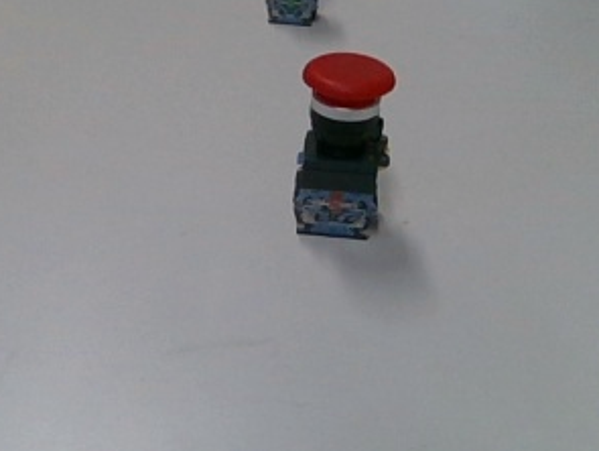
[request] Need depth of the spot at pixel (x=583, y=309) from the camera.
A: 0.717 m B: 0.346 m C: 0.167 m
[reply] B
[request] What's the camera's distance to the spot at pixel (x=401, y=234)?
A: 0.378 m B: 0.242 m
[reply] A
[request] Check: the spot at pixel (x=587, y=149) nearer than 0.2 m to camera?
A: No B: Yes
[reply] A
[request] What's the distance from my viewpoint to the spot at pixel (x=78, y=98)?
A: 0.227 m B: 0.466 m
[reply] B
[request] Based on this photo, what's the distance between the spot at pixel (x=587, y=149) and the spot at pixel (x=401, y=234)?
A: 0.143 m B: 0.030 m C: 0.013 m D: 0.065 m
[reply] A
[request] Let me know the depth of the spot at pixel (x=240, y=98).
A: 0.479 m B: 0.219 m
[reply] A
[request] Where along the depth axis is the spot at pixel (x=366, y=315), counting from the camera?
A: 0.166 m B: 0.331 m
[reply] B
